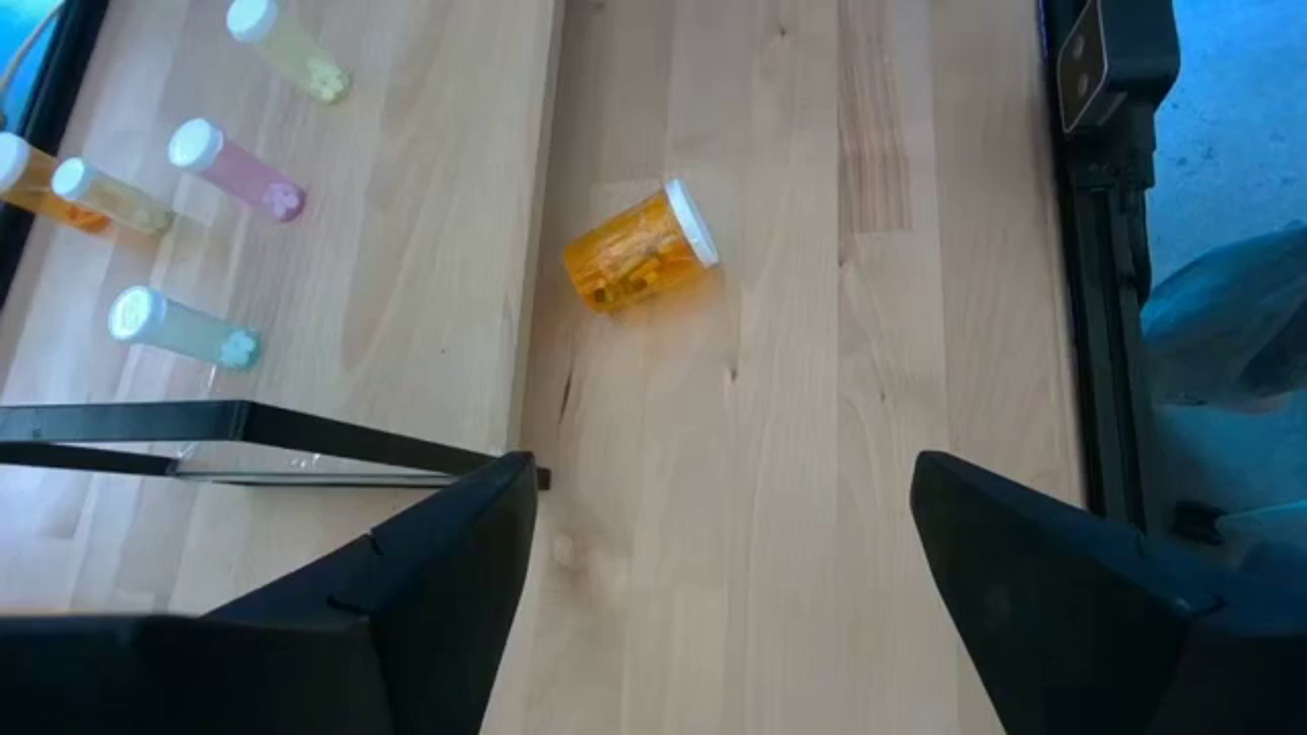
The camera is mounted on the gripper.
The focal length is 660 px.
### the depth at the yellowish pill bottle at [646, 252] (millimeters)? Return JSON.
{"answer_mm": 314}

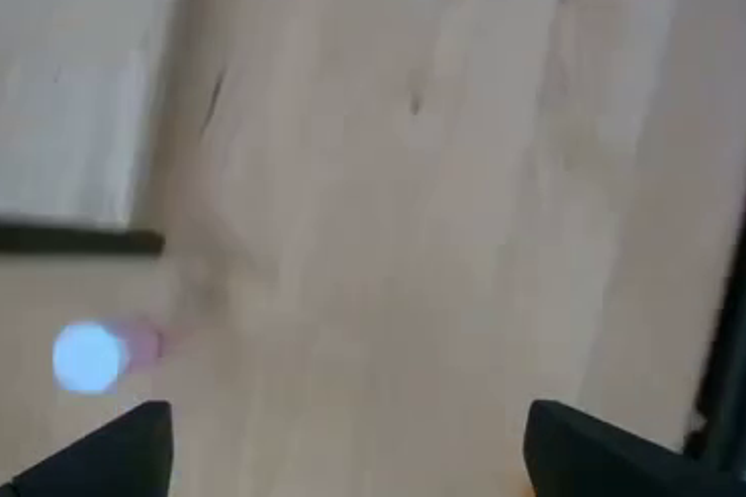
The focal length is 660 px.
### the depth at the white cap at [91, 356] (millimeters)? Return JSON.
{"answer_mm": 242}

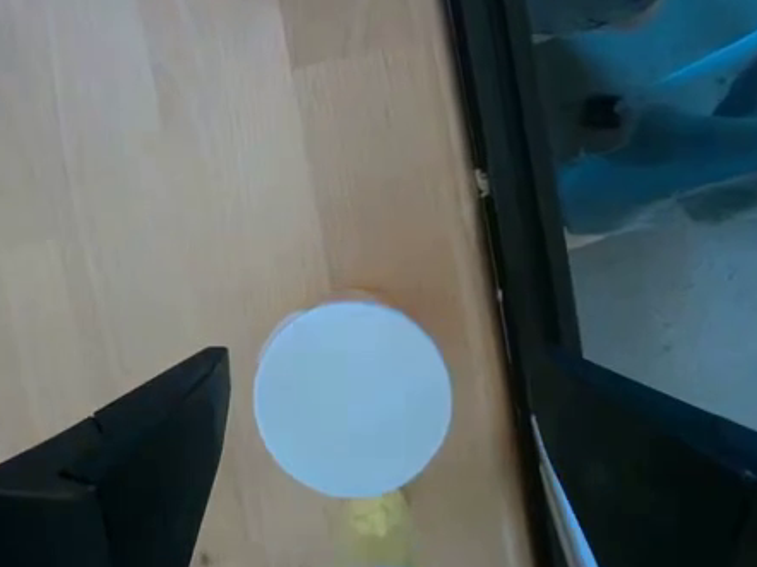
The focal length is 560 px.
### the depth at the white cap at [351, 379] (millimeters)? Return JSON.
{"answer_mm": 128}

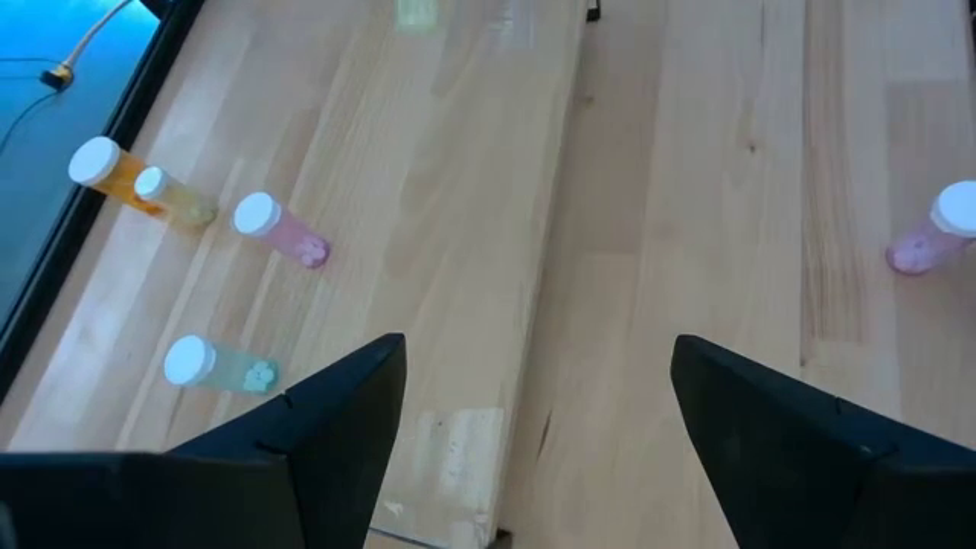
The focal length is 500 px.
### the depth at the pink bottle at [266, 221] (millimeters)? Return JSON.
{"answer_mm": 284}

